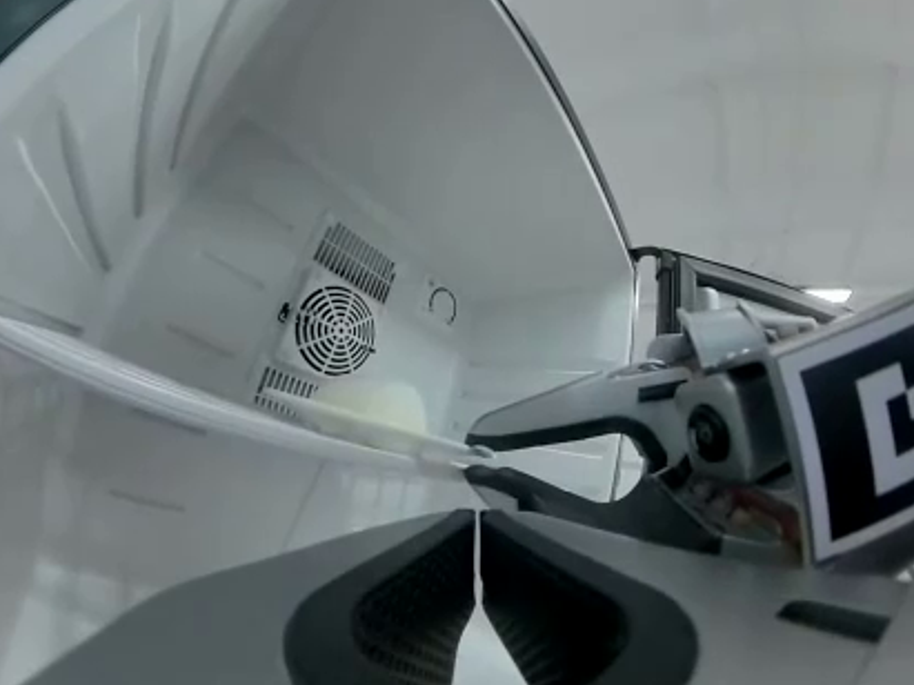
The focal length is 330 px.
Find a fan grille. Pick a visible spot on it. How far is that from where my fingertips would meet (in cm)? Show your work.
Where the fingertips would meet: at (489, 504), depth ≈ 11.0 cm
Fan grille: at (334, 330), depth ≈ 29.1 cm
Ahead = object depth - fingertip depth = 29.1 - 11.0 = 18.1 cm
Right of the fingertips ≈ -12.7 cm
Down from the fingertips ≈ -7.1 cm
Straight-line distance = sqrt(ahead^2 + right^2 + down^2) = sqrt(18.1^2 + (-12.7)^2 + (-7.1)^2) = 23.2 cm
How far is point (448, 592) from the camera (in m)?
0.086
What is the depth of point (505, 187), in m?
0.269
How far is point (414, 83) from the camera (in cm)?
19.2
